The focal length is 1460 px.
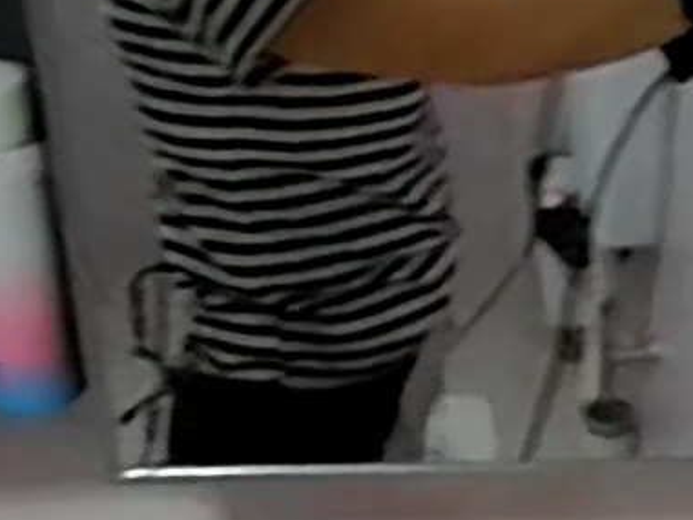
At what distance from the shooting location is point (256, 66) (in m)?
1.038

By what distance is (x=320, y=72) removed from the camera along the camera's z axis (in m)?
1.080

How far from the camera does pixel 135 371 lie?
1.299 metres

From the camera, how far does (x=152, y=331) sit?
1.272 metres

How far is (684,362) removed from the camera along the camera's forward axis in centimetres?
201.7

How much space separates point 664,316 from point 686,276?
0.302ft

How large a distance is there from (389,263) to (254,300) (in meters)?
0.116

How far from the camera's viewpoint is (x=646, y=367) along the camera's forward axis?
2071mm

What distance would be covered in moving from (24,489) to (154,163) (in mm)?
438

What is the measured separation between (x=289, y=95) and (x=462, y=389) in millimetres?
1363

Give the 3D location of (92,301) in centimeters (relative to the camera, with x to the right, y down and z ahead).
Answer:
(-22.4, 3.8, 129.3)

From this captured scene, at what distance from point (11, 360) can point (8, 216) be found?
0.328 feet

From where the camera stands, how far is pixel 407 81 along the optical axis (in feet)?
3.744

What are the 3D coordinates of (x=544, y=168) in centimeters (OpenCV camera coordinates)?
(32.3, -14.7, 238.7)

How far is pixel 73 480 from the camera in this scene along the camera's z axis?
761mm

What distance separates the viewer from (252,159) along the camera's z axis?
1.145m

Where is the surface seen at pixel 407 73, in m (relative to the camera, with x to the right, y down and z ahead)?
(0.047, -0.142, 1.138)

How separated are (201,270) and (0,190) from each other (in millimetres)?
584
